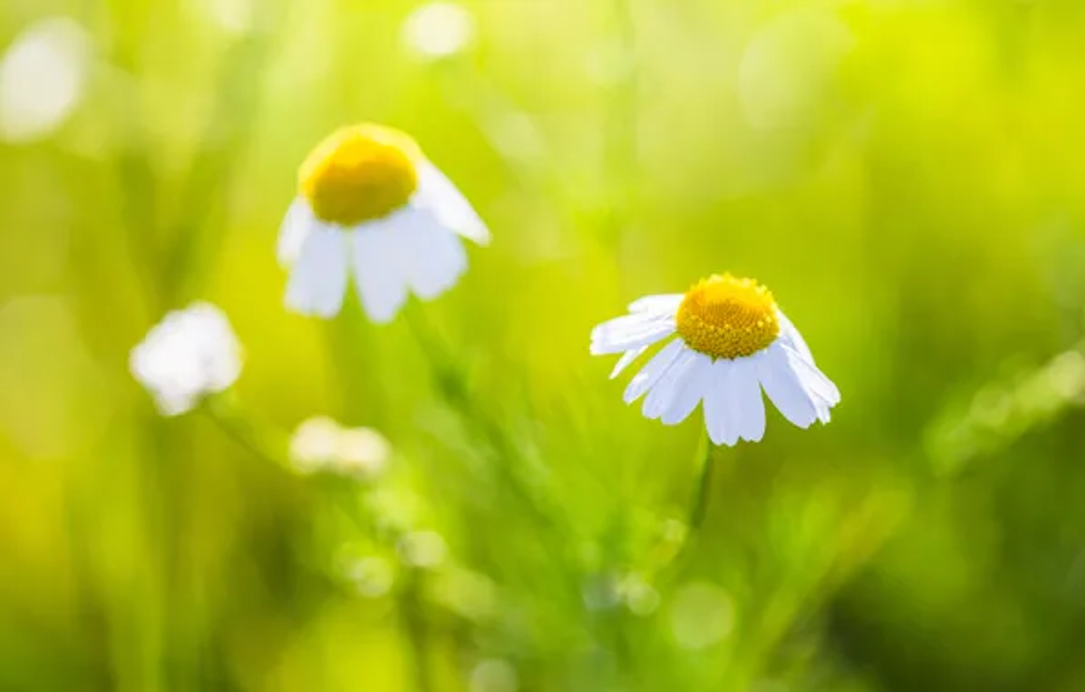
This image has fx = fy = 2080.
The white daisy flower at (x=718, y=359) lies at roughly 144 mm from the camera.
The straight-line distance between the yellow pollen disc at (x=361, y=173) and the white daisy flower at (x=718, y=359) is 36 mm.
From where the picture was taken, the yellow pollen disc at (x=361, y=173) is about 164 mm away.
Of the white petal at (x=377, y=272) and the point at (x=122, y=583), the one nearer the lens is the white petal at (x=377, y=272).
From where the picture was taken, the point at (x=365, y=554) is about 177 mm away.
The camera is separated from the point at (x=304, y=259) by 161 mm.
The straight-line distance between the white petal at (x=377, y=272) and the point at (x=304, y=259) is 7 mm.
